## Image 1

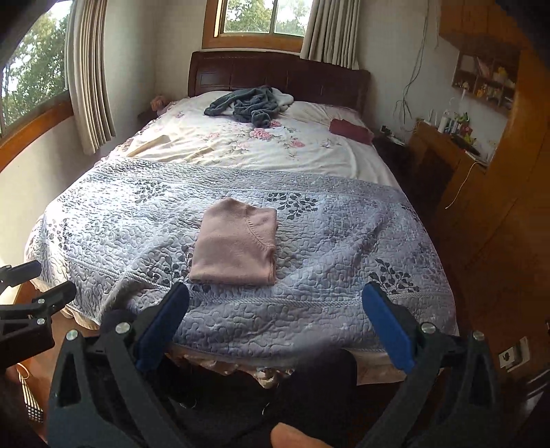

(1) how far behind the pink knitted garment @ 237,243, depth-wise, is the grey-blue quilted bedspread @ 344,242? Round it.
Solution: 0.1 m
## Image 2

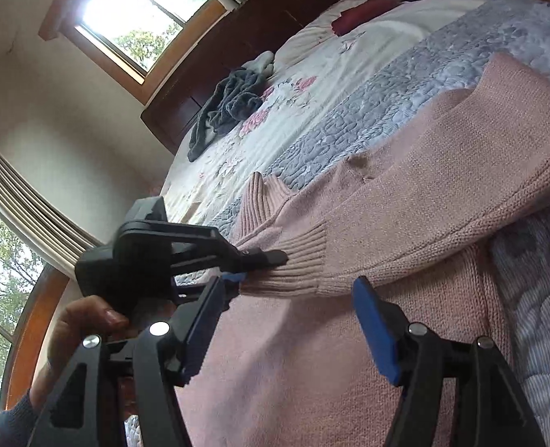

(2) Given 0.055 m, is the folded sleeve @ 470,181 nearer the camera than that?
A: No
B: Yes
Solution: A
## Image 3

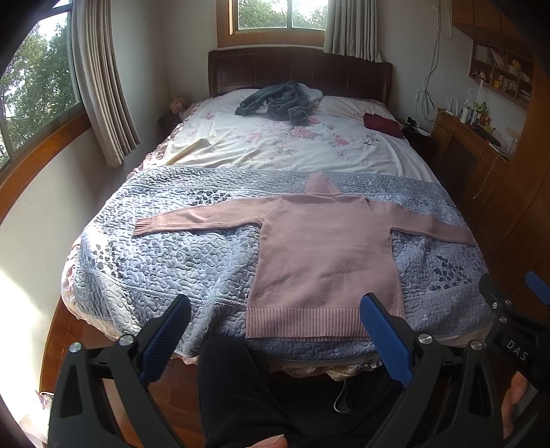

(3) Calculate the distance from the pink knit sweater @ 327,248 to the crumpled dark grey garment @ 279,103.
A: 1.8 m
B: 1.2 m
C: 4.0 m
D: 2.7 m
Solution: B
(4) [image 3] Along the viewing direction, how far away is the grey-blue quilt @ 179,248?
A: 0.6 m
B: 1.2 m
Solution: A
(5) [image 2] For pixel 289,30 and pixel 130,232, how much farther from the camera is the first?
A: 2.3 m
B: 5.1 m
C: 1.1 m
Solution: C
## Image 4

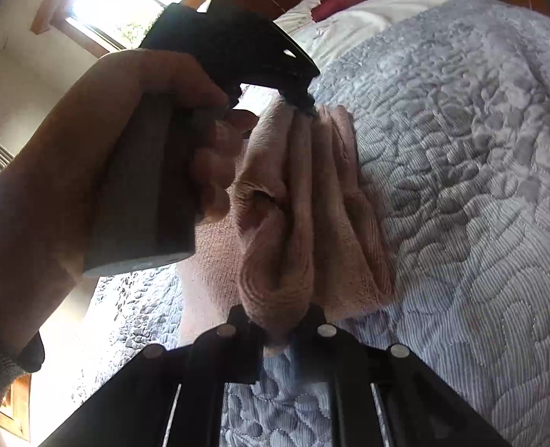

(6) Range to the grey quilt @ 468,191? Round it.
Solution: 0.1 m
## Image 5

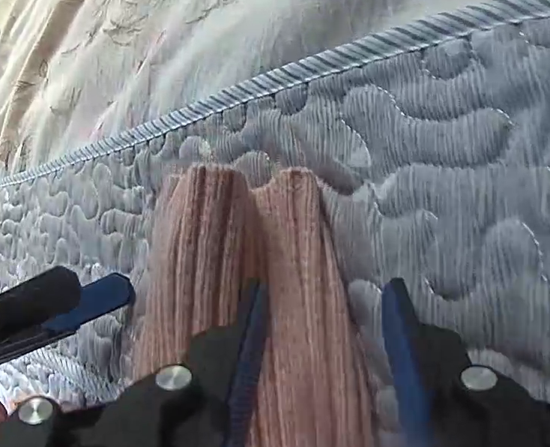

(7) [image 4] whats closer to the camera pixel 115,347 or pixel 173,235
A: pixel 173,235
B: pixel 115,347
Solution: A
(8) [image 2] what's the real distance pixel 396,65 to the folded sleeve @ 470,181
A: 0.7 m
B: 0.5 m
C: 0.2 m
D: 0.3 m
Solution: D
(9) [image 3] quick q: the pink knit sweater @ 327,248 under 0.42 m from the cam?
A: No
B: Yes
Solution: A
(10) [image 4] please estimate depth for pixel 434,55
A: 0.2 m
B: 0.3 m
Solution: A
